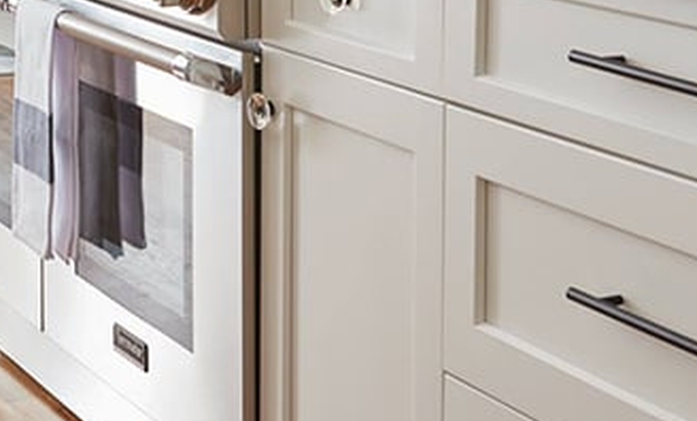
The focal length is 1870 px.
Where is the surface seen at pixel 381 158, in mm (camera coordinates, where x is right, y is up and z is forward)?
(36, 57, 2060)

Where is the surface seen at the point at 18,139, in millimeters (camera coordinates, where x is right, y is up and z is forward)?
(-527, 113, 2964)

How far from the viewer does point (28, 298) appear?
3099mm

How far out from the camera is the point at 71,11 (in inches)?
108

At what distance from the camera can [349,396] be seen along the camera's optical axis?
218cm

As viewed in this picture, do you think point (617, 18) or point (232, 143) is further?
point (232, 143)

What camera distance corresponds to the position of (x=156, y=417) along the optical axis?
104 inches

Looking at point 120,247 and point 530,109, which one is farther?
point 120,247

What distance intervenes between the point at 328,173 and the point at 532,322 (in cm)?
42

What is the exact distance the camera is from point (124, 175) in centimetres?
267

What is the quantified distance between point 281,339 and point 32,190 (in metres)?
0.75

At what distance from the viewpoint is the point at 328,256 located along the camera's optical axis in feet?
7.18

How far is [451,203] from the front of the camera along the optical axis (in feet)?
6.30

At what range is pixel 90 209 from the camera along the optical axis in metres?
2.79

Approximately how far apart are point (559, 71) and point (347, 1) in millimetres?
409

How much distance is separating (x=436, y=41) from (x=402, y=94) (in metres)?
0.09

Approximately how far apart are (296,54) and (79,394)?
99cm

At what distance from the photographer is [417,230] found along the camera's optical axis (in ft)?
6.54

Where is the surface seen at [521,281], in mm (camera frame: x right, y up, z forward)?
(169, -69, 1845)

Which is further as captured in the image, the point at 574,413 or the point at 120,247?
the point at 120,247

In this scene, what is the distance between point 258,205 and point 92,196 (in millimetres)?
520

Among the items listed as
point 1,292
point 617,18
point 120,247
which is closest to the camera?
point 617,18

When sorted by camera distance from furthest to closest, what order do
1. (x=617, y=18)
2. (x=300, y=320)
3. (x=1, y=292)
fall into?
(x=1, y=292)
(x=300, y=320)
(x=617, y=18)
